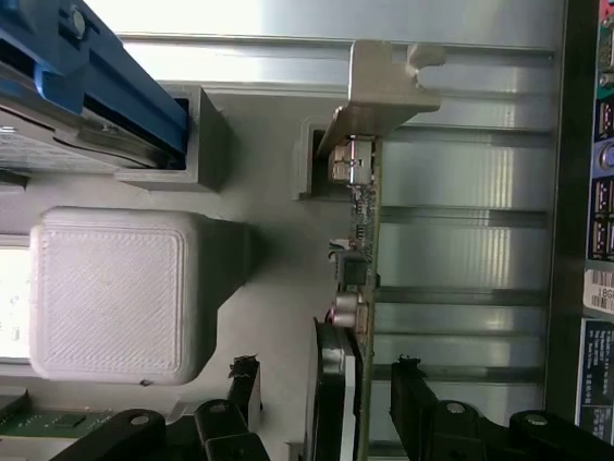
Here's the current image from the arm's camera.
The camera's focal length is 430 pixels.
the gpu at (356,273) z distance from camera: 5 inches
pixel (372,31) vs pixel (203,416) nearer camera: Pixel (203,416)
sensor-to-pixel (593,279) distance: 8 inches
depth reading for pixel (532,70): 8 inches
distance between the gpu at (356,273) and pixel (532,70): 6 inches
